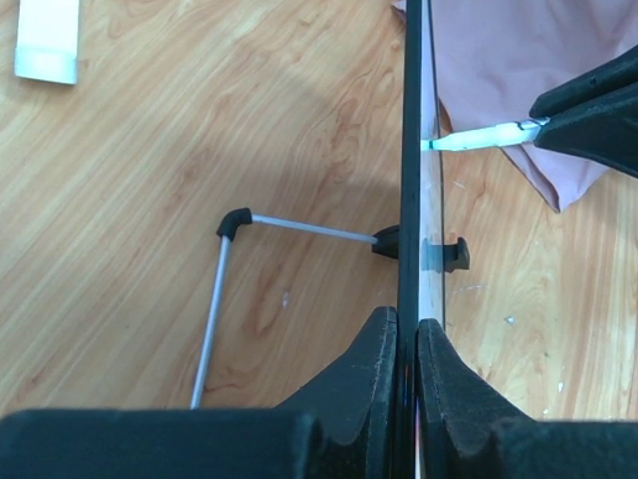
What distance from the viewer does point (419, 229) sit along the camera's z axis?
0.144 m

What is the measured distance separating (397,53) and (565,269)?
0.238 metres

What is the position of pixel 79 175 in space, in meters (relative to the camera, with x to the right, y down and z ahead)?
(-0.135, -0.037, 0.335)

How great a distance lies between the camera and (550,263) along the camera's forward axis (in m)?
0.424

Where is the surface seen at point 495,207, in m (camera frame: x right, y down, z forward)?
(0.147, -0.027, 0.430)

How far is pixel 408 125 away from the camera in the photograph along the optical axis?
0.161 metres

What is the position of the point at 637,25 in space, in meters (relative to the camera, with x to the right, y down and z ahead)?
(0.258, -0.175, 0.401)

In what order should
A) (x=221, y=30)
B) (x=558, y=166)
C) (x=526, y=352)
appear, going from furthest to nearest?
(x=558, y=166) → (x=221, y=30) → (x=526, y=352)

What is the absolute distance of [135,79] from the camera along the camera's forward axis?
373 mm

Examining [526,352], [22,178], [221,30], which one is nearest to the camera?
[22,178]

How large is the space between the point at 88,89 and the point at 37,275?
124 millimetres

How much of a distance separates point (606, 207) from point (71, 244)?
441 mm

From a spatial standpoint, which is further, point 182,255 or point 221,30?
point 221,30

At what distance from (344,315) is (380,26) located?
271mm

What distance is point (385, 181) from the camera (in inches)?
15.91

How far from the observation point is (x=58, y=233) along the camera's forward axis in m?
0.318

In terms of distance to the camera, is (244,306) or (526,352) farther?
(526,352)

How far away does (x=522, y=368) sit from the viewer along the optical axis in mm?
372

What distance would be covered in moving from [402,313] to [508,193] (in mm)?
346

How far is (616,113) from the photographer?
202 millimetres

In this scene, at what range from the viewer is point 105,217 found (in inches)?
12.95

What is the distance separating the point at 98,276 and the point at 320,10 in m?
0.284

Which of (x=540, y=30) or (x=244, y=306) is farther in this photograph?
(x=540, y=30)
